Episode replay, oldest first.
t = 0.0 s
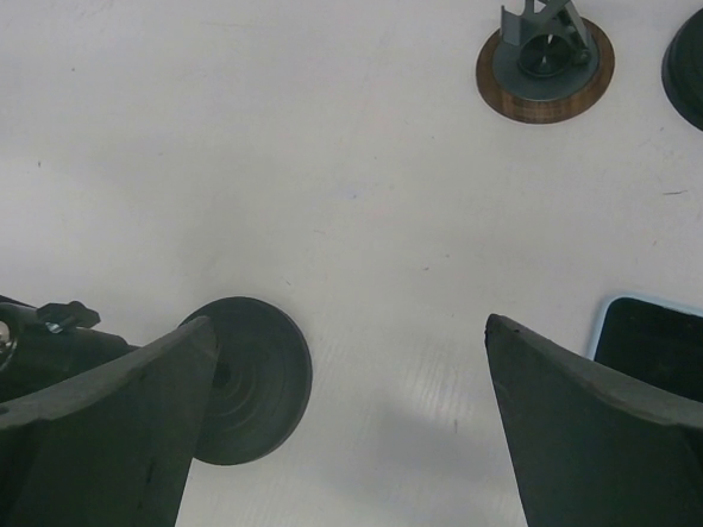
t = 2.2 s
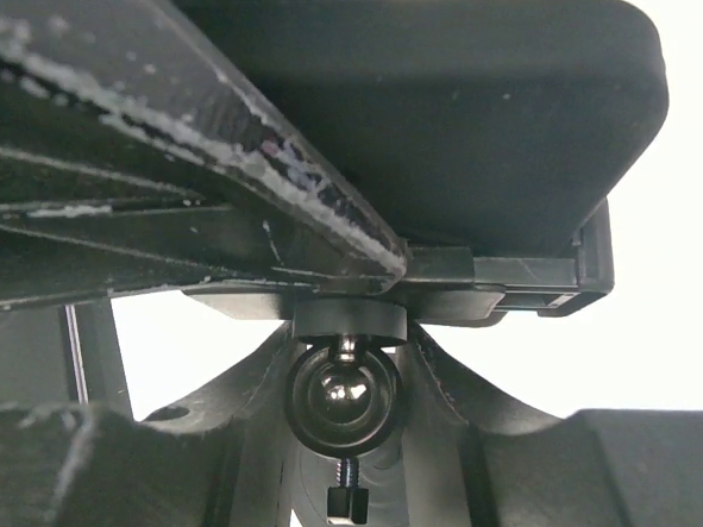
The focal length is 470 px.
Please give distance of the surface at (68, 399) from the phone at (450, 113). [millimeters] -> ~325 mm
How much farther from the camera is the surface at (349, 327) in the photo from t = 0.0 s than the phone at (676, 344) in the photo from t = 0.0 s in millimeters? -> ~61 mm
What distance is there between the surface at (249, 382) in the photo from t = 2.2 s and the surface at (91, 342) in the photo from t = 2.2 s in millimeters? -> ~278 mm
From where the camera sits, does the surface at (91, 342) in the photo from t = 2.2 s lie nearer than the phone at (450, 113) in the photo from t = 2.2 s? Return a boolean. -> false
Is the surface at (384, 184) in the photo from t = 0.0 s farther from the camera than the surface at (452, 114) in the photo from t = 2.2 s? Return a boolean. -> true
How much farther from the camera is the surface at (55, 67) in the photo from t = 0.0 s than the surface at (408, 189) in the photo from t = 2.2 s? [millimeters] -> 404 mm
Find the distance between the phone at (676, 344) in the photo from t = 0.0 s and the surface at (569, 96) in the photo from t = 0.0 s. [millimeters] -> ~175 mm
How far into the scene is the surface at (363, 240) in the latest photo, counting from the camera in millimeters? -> ~75 mm
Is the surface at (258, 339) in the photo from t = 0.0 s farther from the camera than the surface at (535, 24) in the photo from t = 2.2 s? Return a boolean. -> true
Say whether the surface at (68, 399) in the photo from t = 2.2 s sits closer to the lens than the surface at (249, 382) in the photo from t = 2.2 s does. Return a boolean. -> false
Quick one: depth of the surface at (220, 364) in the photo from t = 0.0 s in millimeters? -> ~317 mm
